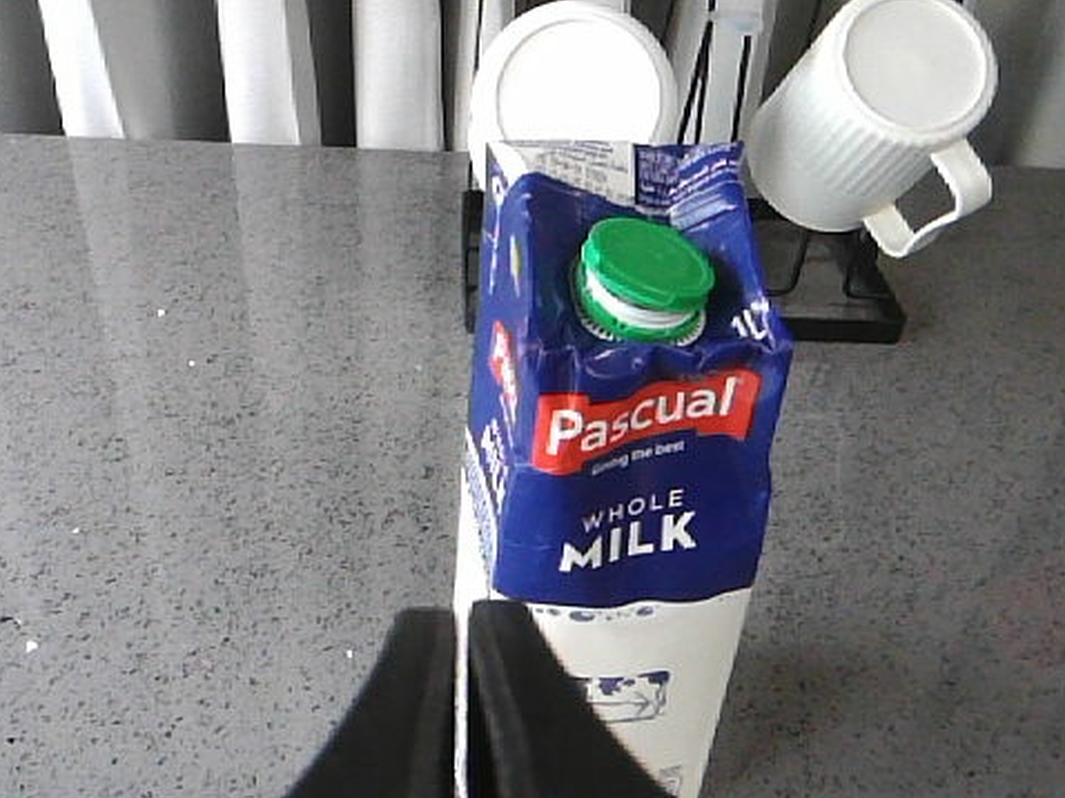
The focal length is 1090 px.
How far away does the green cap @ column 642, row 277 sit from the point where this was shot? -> 9.4 inches
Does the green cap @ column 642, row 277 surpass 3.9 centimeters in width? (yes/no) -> no
